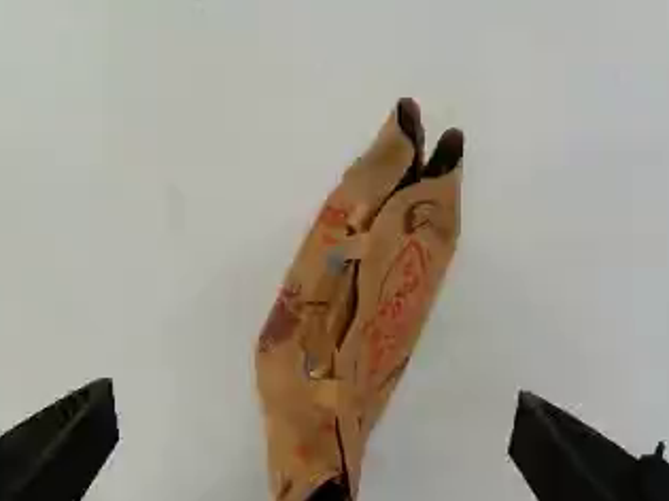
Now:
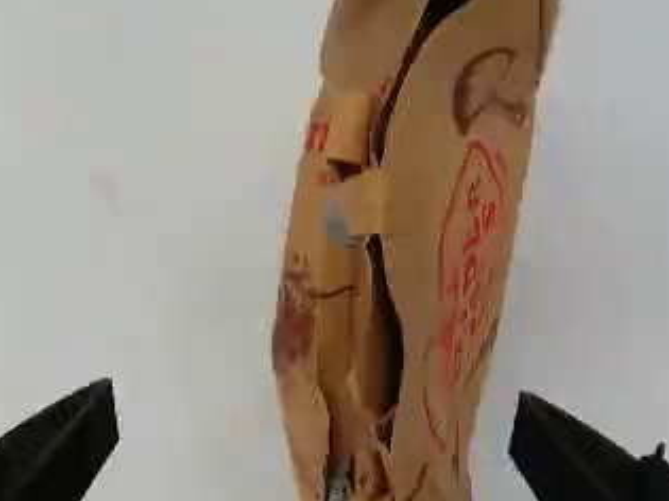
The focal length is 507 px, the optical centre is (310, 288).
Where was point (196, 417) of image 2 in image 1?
[187, 378]
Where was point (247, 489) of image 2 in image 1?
[206, 442]
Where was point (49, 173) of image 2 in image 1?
[145, 185]
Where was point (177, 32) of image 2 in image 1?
[258, 127]
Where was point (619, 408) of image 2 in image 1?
[474, 447]
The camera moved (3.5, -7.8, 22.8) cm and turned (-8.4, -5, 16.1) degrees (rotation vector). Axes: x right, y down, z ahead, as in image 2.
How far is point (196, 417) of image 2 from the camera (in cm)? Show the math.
Match in image 1: (187, 378)
Lens distortion: small
Corrected for the turn = (187, 378) rotated by (8.4, 5, -16.1) degrees = (253, 326)
Disparity in y = 326 - 417 = -91 px
Pixels from centre = 326 - 288 = 38 px
Depth = (focal length * move down - pixels from centre * move ahead) / disparity = (507 * (-7.8) - 38 * 22.8) / (-91) = (-3954.6 - 866.4) / (-91) = -4821 / (-91) = 53.0 cm
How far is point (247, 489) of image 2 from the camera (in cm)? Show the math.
Match in image 1: (206, 442)
Lens distortion: small
Corrected for the turn = (206, 442) rotated by (8.4, 5, -16.1) degrees = (288, 379)
Disparity in y = 379 - 489 = -110 px
Pixels from centre = 379 - 288 = 91 px
Depth = (focal length * move down - pixels from centre * move ahead) / disparity = (507 * (-7.8) - 91 * 22.8) / (-110) = (-3954.6 - 2074.8) / (-110) = -6029.4 / (-110) = 54.8 cm
